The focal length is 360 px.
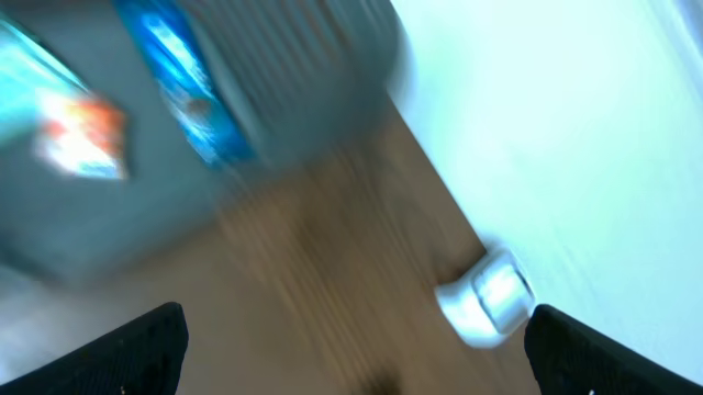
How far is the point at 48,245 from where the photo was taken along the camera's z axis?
1.090ft

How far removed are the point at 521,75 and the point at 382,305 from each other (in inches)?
14.21

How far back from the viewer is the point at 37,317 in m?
0.344

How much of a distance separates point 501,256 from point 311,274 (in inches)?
11.61

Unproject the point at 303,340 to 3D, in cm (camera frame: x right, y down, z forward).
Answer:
(-6.5, 18.5, 45.9)

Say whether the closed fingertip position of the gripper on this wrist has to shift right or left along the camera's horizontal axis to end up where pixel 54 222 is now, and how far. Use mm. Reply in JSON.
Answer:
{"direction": "left", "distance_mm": 286}

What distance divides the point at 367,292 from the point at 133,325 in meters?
0.454

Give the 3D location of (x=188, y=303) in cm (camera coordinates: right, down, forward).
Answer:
(-19.0, 12.1, 40.7)

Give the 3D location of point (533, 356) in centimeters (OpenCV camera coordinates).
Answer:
(4.7, 4.2, 9.3)

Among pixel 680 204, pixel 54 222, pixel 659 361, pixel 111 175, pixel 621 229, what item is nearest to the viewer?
pixel 54 222

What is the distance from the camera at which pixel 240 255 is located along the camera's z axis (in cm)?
44.4

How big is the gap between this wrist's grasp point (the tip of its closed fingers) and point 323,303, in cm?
40.3

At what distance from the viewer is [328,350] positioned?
1.549 feet

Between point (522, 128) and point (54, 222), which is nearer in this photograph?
point (54, 222)

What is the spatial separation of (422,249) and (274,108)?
12.40 inches

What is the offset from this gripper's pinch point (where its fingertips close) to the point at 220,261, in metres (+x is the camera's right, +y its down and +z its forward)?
(-0.161, 0.044, 0.336)

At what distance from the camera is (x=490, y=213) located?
0.587 meters

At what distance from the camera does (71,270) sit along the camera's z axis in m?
0.363

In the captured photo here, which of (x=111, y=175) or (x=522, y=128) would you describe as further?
(x=522, y=128)

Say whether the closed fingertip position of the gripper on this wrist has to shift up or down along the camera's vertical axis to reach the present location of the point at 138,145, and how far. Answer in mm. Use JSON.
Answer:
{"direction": "up", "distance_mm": 91}

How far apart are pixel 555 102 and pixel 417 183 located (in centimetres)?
23.7

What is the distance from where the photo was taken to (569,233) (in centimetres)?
50.4

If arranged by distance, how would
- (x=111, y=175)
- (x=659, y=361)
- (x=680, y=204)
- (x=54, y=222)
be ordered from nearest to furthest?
(x=54, y=222) < (x=111, y=175) < (x=680, y=204) < (x=659, y=361)

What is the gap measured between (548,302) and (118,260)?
0.638 meters

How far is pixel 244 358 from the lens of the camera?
0.423 m

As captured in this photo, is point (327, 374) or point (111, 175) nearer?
point (111, 175)

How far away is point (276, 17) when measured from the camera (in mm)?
526
